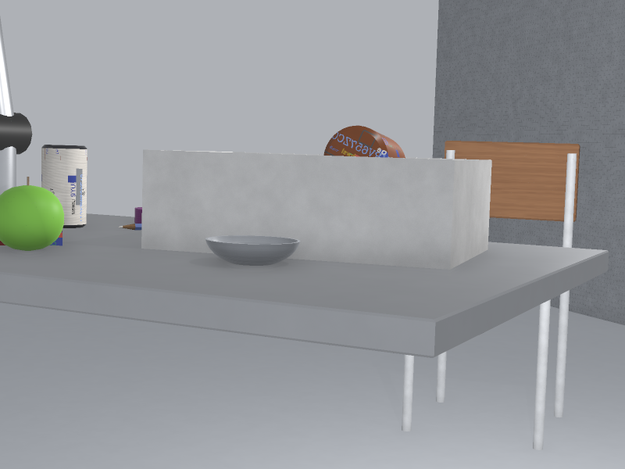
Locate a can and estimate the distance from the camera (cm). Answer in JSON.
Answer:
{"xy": [66, 180], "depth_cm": 145.5}

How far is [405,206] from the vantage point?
109.8cm

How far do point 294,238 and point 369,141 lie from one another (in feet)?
0.516

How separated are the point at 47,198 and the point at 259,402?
2116mm

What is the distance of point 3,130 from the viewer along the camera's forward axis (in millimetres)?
1527

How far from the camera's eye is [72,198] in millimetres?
1461

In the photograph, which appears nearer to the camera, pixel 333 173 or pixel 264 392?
pixel 333 173

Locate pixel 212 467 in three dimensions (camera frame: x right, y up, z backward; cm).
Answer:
(-25.3, -58.8, -250.3)

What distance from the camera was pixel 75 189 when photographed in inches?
57.59

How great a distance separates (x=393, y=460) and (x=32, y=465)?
3.026ft

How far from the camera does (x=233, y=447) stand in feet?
8.787

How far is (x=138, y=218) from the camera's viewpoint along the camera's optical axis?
1585 millimetres

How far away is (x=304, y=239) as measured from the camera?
113.9cm

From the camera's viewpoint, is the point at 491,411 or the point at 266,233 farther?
the point at 491,411

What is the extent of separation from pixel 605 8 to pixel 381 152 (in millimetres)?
4160

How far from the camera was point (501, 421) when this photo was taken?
302.2 centimetres

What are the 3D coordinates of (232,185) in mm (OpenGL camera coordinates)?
(-94, 57, -1164)

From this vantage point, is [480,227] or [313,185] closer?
[313,185]
